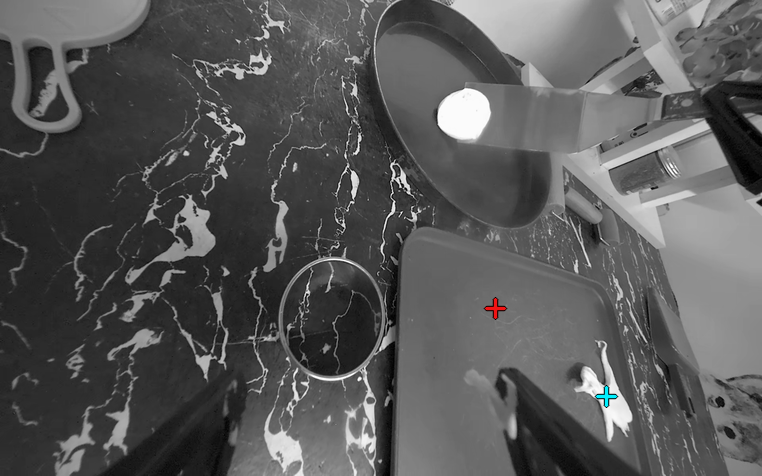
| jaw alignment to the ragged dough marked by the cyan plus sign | Right by 28.8 centimetres, down by 22.9 centimetres. |
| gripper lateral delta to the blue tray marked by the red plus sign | Right by 12.9 centimetres. |
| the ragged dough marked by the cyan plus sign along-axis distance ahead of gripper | 14.4 centimetres. |
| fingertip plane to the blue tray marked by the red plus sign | 15.3 centimetres. |
